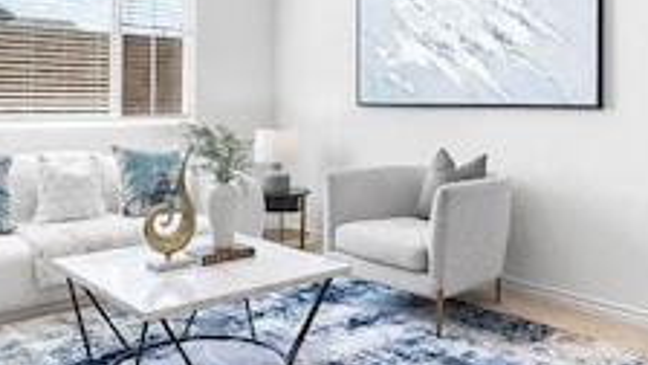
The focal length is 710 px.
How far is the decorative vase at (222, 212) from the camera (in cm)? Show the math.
Edges: (225, 183), (218, 251)
Real size ≈ 27.5 cm
Size in pixels = √((225 − 218)² + (251 − 183)²) = 68 px
Distance = focal length × real size ÷ size in pixels = 710 × 27.5 ÷ 68 = 287.1 cm
